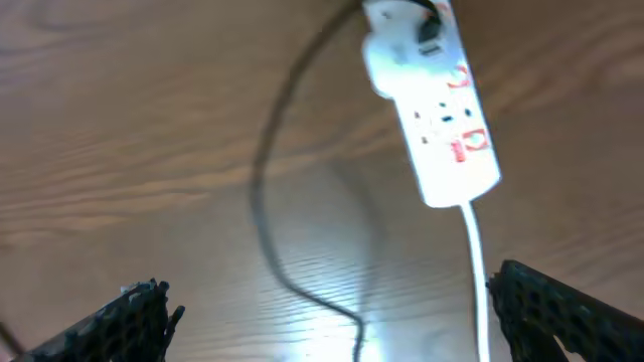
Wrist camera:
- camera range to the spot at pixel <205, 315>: 14 inches
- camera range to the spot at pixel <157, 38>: 13 inches
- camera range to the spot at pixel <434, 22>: 9 inches
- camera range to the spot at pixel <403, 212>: 12 inches
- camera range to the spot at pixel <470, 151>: 11 inches
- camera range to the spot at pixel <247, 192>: 13 inches
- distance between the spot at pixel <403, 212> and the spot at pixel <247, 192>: 6 inches
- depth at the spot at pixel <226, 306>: 13 inches
